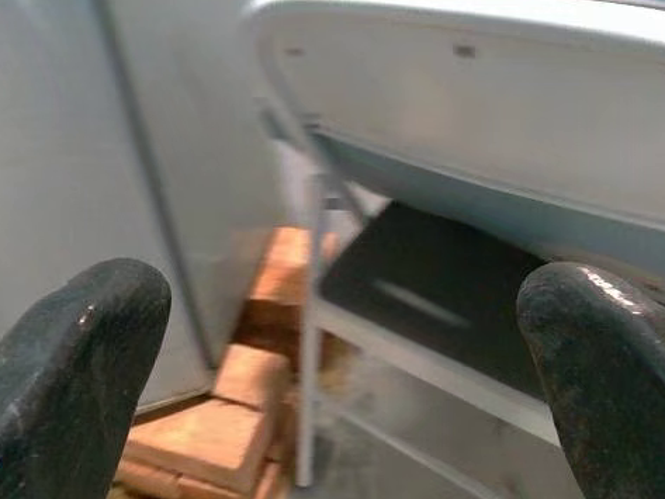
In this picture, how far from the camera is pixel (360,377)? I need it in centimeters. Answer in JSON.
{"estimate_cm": 98.1}
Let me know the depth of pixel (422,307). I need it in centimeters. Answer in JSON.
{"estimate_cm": 57.6}
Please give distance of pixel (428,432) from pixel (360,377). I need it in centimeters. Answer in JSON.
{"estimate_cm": 14.5}
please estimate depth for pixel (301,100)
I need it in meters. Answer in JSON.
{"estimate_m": 0.473}
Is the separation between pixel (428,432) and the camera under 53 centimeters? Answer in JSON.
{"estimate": false}
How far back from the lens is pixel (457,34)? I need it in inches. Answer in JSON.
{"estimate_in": 12.6}
